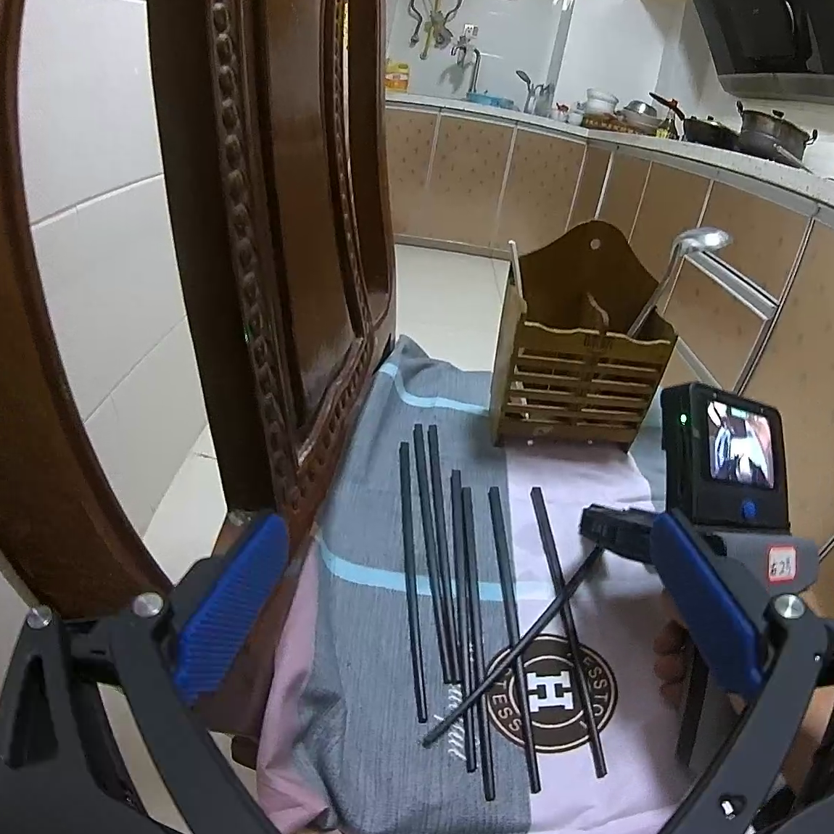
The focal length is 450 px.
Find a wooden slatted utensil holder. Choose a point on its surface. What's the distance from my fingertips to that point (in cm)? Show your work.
Where the fingertips would meet: at (470, 500), depth ≈ 13.1 cm
Wooden slatted utensil holder: at (580, 374), depth ≈ 36.8 cm
Forward = object depth - fingertip depth = 36.8 - 13.1 = 23.7 cm
Right of the fingertips ≈ 9.2 cm
Down from the fingertips ≈ -4.3 cm
Distance = sqrt(forward^2 + right^2 + down^2) = sqrt(23.7^2 + 9.2^2 + (-4.3)^2) = 25.8 cm
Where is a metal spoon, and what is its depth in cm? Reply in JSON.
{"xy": [700, 243], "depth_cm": 36.5}
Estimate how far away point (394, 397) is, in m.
0.427
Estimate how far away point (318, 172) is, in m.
0.233
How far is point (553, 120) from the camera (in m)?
1.930
